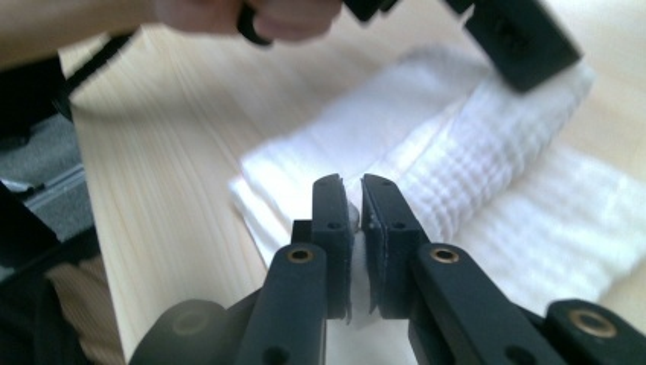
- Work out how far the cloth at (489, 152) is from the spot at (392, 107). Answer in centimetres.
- 8.0 cm
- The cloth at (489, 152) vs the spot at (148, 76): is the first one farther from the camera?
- no
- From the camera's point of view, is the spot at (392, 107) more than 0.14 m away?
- yes
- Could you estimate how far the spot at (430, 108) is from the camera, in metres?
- 0.191 m
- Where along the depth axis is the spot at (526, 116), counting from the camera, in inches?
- 5.5 in
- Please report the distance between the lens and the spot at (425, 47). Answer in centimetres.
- 22.2 cm
